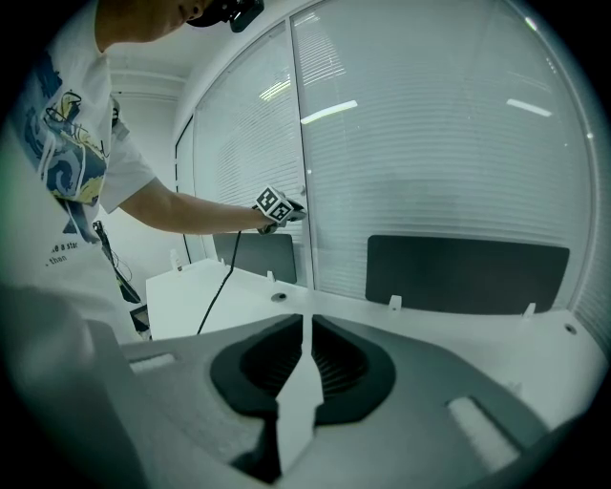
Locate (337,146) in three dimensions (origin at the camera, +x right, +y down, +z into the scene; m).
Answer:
(0.109, -0.339, 0.447)

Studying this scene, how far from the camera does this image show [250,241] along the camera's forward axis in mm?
728

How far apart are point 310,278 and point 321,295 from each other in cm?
8.6

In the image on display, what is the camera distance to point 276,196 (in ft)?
1.225

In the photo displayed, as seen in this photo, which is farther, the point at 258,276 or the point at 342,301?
the point at 258,276

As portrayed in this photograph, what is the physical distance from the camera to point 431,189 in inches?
12.86

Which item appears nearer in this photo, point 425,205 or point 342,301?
point 425,205

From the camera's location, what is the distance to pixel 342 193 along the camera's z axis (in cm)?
48.0

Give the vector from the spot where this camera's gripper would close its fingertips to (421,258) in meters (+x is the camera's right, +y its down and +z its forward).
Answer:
(0.344, -0.008, 0.249)

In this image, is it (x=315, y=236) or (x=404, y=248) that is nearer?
(x=404, y=248)

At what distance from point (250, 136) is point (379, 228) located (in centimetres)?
75.9

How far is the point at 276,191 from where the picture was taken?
38.1 centimetres

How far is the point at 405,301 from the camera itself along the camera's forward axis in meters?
0.402

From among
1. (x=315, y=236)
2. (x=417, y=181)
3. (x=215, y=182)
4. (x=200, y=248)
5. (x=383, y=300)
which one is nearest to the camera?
(x=417, y=181)

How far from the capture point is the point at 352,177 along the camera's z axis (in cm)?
44.8

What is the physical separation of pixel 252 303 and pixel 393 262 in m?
0.534

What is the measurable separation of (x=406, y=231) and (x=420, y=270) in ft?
0.416

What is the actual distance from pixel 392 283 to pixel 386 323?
12.7cm

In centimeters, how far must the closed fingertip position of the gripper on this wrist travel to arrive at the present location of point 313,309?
41.6

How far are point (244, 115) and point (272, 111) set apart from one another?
23.4 centimetres

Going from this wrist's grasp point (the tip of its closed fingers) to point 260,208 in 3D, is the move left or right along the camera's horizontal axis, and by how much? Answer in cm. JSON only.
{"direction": "left", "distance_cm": 12.3}

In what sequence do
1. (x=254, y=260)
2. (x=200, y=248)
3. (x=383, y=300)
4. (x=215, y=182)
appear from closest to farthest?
(x=383, y=300)
(x=254, y=260)
(x=215, y=182)
(x=200, y=248)

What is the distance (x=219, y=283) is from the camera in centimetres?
70.3

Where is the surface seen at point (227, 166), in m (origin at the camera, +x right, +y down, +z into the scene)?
(-0.488, -0.473, 0.769)

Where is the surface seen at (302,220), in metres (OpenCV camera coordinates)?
(-0.017, -0.090, 0.566)

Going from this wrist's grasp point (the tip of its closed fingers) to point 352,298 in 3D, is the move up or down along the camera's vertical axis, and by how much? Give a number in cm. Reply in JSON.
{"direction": "down", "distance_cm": 16.1}

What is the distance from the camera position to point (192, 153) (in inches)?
41.83
